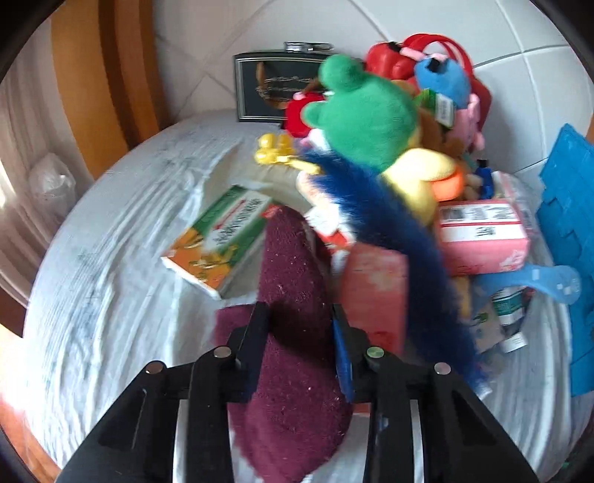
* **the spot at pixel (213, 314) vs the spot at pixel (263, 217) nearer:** spot at pixel (213, 314)
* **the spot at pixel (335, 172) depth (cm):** 21
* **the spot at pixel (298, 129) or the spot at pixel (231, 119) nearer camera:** spot at pixel (298, 129)
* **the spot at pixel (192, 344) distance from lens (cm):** 19
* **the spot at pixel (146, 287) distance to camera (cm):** 23
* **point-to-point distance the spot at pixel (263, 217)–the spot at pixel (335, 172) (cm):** 11
